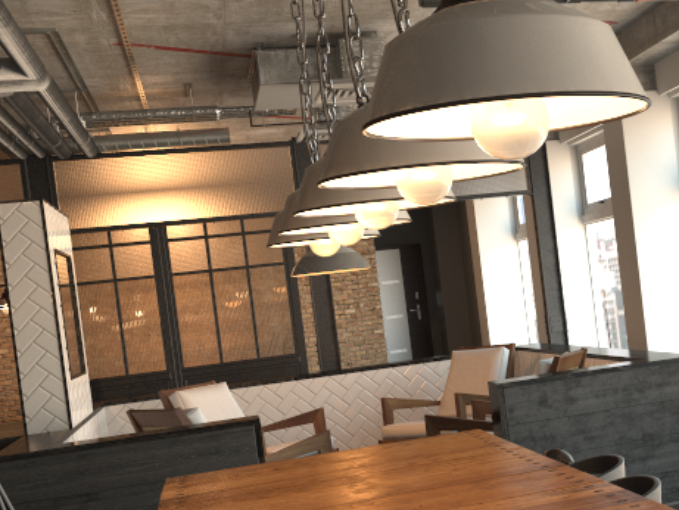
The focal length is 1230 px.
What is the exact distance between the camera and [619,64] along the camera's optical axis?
1.45 metres

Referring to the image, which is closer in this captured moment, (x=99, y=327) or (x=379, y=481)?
(x=379, y=481)

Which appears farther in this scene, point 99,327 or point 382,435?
point 99,327

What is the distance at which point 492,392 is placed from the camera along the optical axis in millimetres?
6707

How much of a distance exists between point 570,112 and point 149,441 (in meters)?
4.99

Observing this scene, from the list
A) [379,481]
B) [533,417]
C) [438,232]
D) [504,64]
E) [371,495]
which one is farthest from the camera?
[438,232]

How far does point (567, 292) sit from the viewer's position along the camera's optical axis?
1172 cm

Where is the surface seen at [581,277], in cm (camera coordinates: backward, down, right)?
(-1174, 21, 227)

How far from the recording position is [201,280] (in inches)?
461

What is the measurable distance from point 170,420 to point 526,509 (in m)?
4.19

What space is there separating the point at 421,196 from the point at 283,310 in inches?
378

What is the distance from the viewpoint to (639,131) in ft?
29.5

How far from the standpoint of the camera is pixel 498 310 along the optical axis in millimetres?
14489

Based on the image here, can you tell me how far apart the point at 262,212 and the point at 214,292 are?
51.0 inches

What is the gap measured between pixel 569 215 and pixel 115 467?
252 inches

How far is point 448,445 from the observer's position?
178 inches

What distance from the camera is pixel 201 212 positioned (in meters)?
10.7

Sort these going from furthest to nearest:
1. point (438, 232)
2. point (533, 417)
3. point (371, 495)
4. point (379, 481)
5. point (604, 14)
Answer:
point (438, 232), point (604, 14), point (533, 417), point (379, 481), point (371, 495)

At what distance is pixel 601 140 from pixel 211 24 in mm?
4329

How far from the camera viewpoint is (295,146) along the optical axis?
10.8 metres

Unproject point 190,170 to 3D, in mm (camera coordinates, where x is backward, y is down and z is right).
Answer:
(-10687, -672, -1118)

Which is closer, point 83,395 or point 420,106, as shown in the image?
point 420,106

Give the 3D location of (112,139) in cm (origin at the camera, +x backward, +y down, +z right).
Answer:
(-1134, -96, -179)
